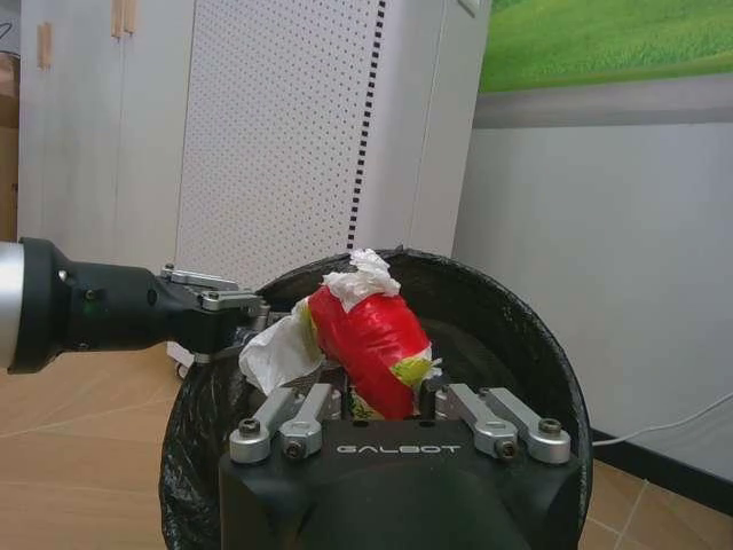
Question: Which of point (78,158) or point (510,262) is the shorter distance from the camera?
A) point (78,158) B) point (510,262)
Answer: B) point (510,262)

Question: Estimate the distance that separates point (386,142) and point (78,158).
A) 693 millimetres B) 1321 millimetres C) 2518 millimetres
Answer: B) 1321 millimetres

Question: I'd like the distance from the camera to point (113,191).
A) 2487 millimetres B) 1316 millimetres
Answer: B) 1316 millimetres

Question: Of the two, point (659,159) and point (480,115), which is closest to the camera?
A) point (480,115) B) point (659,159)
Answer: B) point (659,159)

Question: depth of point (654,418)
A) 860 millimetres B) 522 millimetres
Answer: A) 860 millimetres

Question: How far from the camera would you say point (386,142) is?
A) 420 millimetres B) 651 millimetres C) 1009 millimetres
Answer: B) 651 millimetres

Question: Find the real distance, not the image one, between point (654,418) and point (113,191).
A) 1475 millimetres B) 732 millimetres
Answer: A) 1475 millimetres

